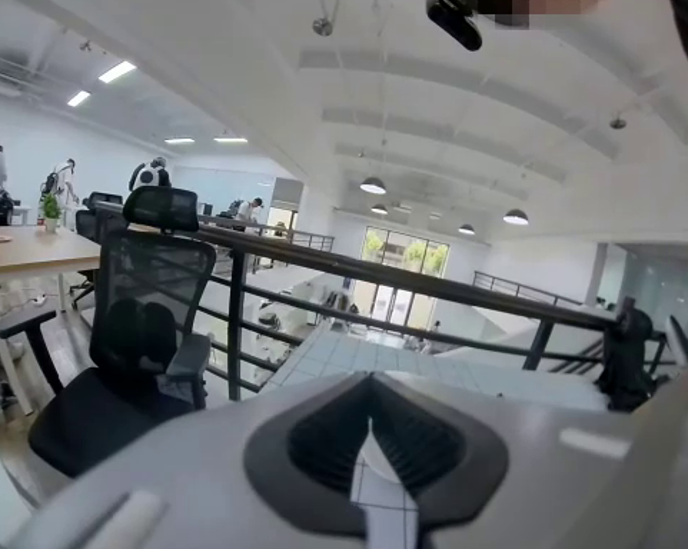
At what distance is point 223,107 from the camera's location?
76.67 inches

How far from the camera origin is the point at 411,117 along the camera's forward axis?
3440 mm

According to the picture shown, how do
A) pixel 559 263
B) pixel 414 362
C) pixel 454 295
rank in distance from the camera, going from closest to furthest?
pixel 414 362 < pixel 454 295 < pixel 559 263

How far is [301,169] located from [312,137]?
2.467 feet

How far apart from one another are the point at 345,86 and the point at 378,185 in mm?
1884

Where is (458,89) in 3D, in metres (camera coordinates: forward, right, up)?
(2.284, 1.639, 2.759)

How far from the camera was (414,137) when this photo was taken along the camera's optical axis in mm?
3853

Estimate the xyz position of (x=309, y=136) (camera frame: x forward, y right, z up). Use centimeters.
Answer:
(401.1, -76.6, 287.5)

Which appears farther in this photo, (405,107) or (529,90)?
(405,107)

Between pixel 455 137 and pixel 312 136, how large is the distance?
296.6 centimetres

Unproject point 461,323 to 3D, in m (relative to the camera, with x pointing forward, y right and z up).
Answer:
(5.737, 3.434, -1.497)

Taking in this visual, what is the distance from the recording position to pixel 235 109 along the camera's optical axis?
2105mm

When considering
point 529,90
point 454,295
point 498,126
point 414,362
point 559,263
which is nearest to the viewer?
point 414,362

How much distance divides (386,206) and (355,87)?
12.007 feet

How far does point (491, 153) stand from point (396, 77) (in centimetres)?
241.9

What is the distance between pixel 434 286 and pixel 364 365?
1.301 feet

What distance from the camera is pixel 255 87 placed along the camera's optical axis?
2.211 m

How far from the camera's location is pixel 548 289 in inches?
136.70

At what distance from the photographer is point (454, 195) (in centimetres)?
537.8

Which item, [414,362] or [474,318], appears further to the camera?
[474,318]

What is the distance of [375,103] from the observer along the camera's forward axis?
3299 millimetres

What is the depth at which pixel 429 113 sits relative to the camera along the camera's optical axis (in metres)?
3.122
